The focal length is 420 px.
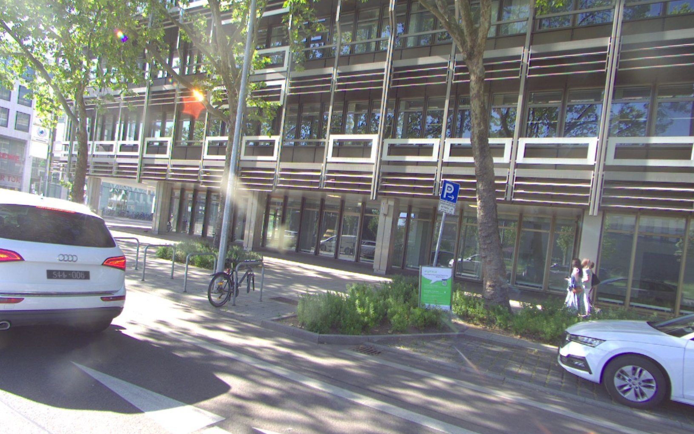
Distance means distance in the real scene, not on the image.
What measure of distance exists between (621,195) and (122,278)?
1382 cm

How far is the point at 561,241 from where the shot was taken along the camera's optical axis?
72.0ft

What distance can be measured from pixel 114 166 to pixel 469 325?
23.8 m

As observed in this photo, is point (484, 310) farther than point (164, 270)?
No

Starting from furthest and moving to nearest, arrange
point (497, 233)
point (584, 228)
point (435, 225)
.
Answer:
1. point (435, 225)
2. point (584, 228)
3. point (497, 233)

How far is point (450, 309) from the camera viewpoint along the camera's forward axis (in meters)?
8.61

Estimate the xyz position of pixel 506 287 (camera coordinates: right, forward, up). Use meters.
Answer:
(3.89, 10.39, -1.67)

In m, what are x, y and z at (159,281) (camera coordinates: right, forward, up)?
(-4.67, 10.19, -1.54)

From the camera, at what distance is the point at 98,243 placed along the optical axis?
15.7 ft

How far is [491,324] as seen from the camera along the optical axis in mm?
9427

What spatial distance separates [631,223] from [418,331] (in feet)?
33.9

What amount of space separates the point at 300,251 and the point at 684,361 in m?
19.3

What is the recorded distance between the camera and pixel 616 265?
69.5 ft

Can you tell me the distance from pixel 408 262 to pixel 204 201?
14218mm

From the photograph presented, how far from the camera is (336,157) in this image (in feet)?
62.6

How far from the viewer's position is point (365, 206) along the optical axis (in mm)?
21873

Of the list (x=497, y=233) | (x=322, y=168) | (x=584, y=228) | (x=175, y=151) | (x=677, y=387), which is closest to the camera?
(x=677, y=387)

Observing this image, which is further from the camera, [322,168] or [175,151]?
[175,151]

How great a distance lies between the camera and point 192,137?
24012mm

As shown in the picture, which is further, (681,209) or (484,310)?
(681,209)

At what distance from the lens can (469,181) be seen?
49.7 feet

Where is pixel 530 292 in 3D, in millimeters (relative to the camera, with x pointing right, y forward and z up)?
(7638, 17752, -3064)

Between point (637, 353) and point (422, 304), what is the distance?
374cm
